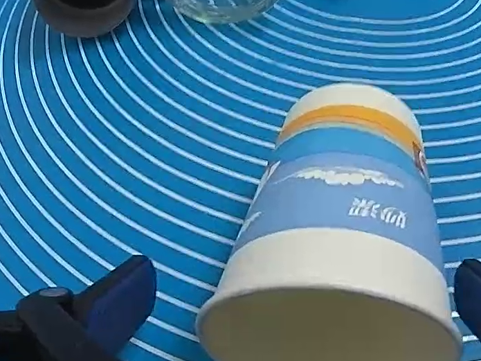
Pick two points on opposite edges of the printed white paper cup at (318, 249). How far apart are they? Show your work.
Real span ≈ 5.4 cm
Opposite edges: (225, 268), (437, 227)
Apparent span = √((437 - 225)² + (268 - 227)²) = 216 px
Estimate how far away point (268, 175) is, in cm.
14.8
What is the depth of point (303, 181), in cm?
13.2
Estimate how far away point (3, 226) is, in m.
0.189
